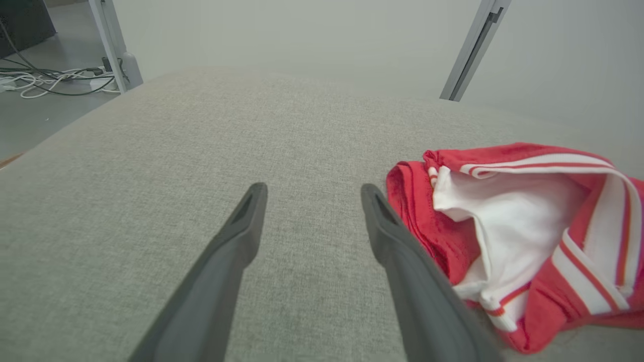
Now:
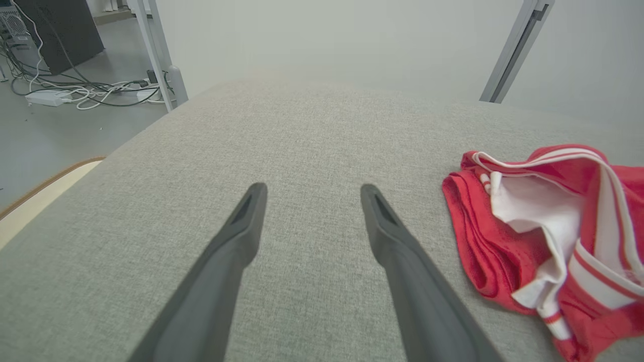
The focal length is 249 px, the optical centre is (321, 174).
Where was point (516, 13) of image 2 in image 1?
[474, 15]
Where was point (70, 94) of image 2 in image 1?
[14, 81]
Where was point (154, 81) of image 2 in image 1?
[109, 69]
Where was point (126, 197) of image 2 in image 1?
[43, 190]
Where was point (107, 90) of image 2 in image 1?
[57, 78]
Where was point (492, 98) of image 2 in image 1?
[451, 97]
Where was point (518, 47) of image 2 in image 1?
[475, 48]
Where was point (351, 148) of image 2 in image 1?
[299, 139]
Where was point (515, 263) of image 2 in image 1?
[444, 255]
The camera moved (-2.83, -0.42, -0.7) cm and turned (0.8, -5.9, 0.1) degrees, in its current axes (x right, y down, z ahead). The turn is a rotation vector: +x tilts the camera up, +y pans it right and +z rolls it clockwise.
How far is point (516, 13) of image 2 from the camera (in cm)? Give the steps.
In image 1: (474, 15)
Lens distortion: too large to triangulate
Depth ~ 55.8 cm
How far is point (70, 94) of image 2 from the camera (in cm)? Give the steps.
In image 1: (14, 81)
Lens distortion: too large to triangulate
Depth ~ 129.7 cm
